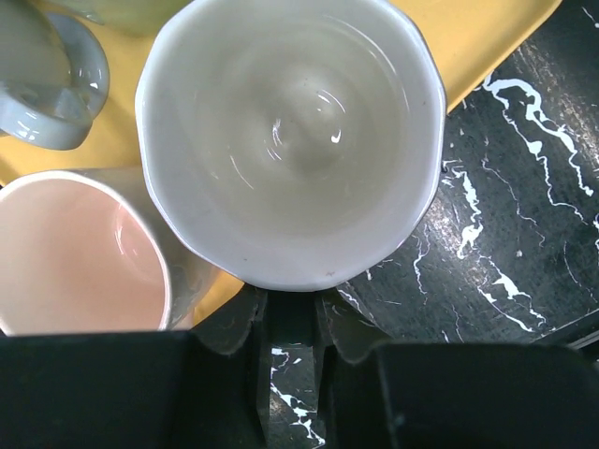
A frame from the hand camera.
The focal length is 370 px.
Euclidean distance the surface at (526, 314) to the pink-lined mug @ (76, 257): 25.8cm
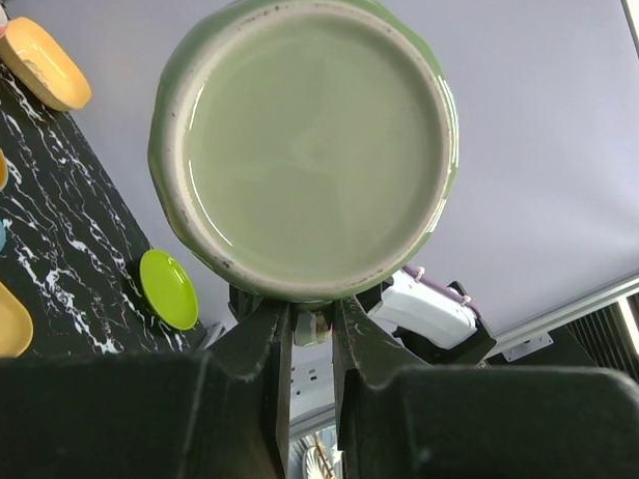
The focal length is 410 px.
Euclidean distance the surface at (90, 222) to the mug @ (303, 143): 61.4cm
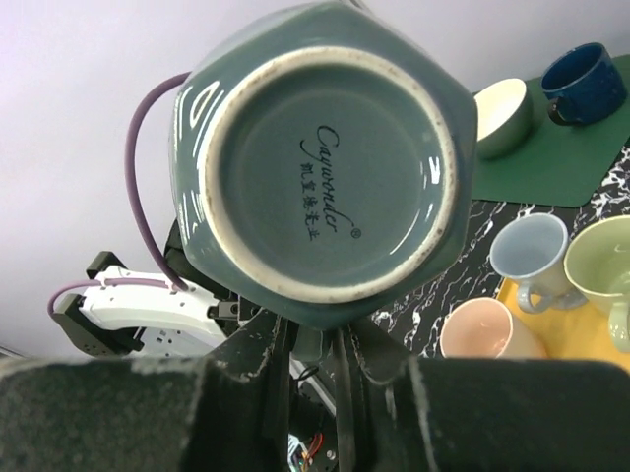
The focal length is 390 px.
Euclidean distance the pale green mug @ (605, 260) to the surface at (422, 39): 66.6cm
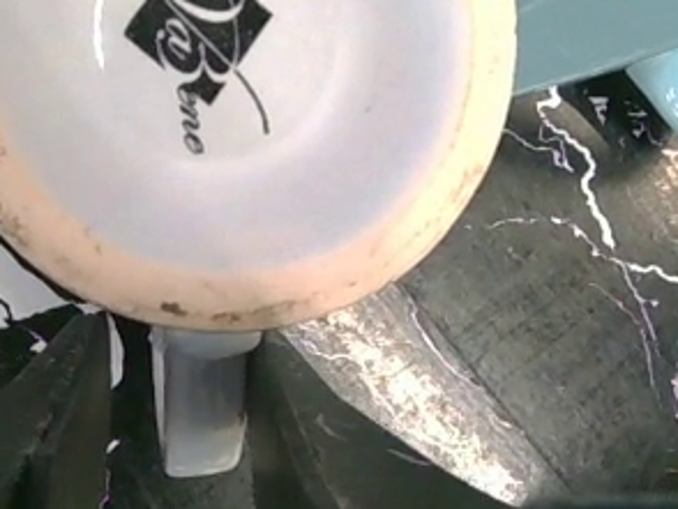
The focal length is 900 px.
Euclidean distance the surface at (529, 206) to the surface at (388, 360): 4.7cm
